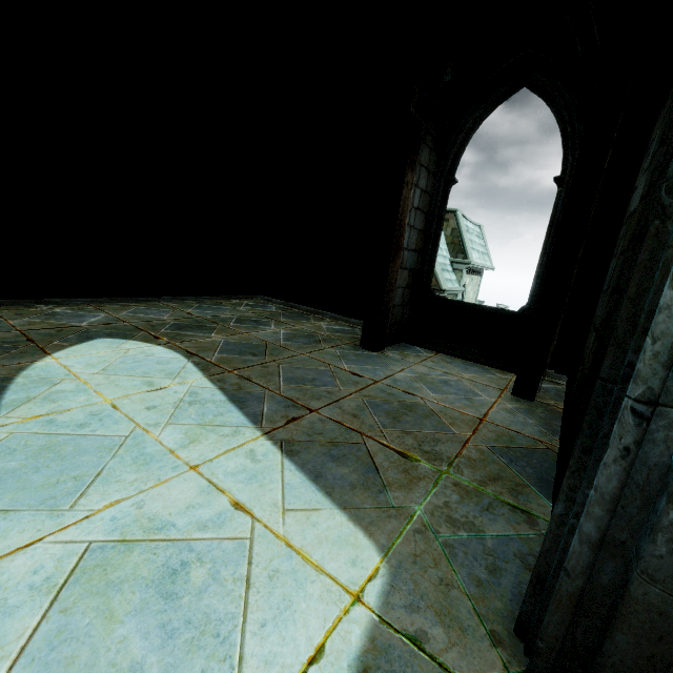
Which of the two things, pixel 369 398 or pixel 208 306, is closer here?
pixel 369 398

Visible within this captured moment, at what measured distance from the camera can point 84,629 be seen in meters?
1.19

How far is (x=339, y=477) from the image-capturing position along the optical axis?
2188 millimetres

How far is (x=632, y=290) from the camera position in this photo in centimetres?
105

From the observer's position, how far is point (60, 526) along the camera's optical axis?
1.57 m

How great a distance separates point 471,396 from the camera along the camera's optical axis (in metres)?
3.96

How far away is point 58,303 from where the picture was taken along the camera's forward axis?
17.5 feet

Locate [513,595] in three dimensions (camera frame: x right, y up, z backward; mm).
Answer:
(812, -1189, -1543)

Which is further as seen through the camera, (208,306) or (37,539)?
(208,306)

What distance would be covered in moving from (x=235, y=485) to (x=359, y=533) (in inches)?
30.3

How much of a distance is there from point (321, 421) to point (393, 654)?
5.72 feet

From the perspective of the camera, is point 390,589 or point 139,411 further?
point 139,411

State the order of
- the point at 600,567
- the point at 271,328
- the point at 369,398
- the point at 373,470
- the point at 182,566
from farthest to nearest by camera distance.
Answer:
the point at 271,328 → the point at 369,398 → the point at 373,470 → the point at 182,566 → the point at 600,567

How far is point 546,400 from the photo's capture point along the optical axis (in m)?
4.21

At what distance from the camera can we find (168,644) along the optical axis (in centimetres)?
118

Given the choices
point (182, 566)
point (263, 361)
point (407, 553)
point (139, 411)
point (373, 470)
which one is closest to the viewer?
point (182, 566)

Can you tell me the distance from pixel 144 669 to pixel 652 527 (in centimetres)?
161

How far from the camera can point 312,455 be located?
2385mm

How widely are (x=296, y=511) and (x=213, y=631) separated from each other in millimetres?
671

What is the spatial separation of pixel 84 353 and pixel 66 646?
3.19 metres

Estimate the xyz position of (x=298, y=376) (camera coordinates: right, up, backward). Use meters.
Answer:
(-0.44, -0.46, -3.82)

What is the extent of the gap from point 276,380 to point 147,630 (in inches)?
98.5

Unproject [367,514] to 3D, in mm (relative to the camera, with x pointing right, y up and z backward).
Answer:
(176, -1010, -1907)
